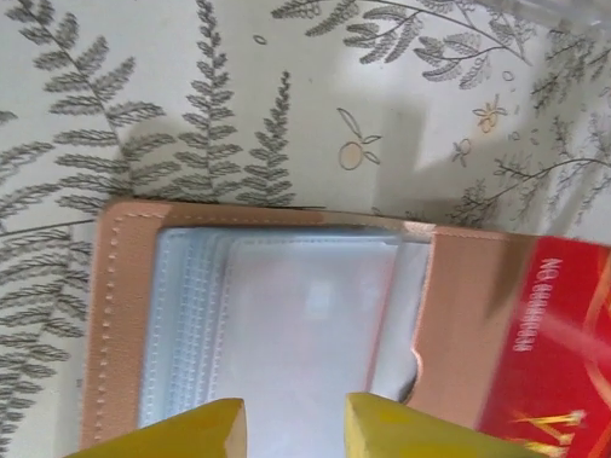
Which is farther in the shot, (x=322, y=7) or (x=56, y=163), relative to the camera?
(x=322, y=7)

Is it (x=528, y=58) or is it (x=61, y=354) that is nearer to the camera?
(x=61, y=354)

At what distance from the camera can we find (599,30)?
197 millimetres

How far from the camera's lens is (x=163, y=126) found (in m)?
0.100

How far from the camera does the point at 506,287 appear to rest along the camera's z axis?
17.8cm

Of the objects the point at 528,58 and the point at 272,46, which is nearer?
the point at 272,46

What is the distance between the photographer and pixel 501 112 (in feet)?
0.564

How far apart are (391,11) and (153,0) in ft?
0.219

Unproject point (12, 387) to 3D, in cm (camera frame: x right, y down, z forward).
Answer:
(-6.0, 3.3, 9.3)

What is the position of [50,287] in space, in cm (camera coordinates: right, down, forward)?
(-5.2, 1.2, 9.3)

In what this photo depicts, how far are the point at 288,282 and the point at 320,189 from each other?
0.031 metres

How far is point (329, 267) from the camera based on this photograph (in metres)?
0.117

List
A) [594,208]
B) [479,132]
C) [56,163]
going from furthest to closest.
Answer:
[594,208] → [479,132] → [56,163]

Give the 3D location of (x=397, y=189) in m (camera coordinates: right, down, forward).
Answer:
(0.028, -0.012, 0.149)

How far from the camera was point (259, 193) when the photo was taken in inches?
4.66

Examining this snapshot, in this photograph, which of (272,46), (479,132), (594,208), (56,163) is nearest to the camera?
(56,163)

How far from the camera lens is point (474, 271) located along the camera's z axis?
6.52 inches

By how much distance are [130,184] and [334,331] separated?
0.206 ft

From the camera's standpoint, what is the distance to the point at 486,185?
17.7cm

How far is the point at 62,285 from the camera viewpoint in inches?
3.71

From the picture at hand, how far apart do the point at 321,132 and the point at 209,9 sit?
0.041 metres

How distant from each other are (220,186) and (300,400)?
0.059 m

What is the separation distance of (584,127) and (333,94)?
5.74 inches
